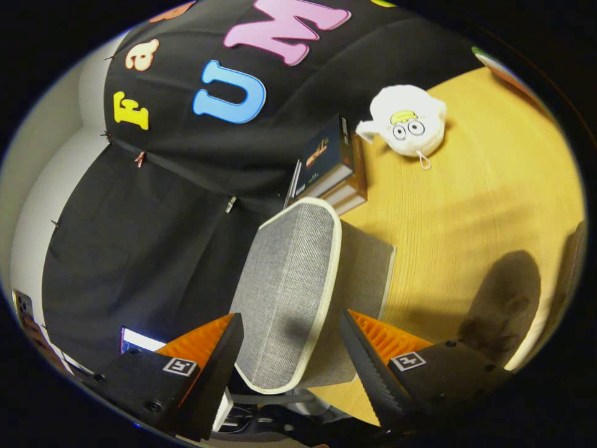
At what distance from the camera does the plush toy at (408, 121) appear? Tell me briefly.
The plush toy at (408, 121) sits 27.2 cm from the camera.
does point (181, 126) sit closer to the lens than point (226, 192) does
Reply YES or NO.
YES
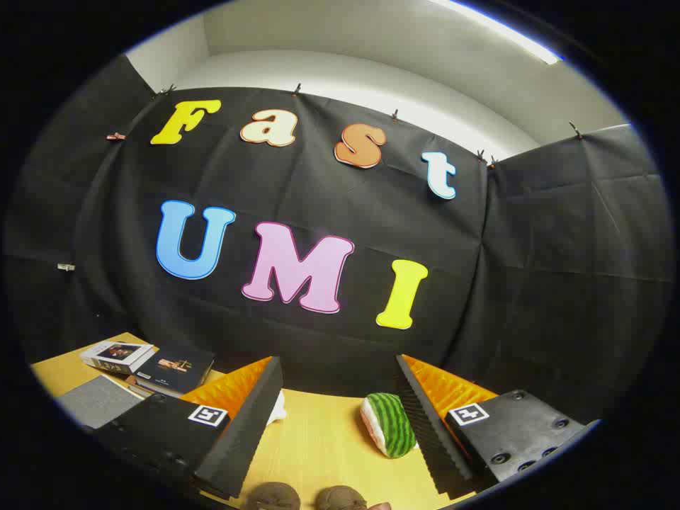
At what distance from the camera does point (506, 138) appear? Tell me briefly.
Point (506, 138) sits 123.5 cm from the camera.
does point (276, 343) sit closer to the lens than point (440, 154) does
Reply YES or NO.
YES
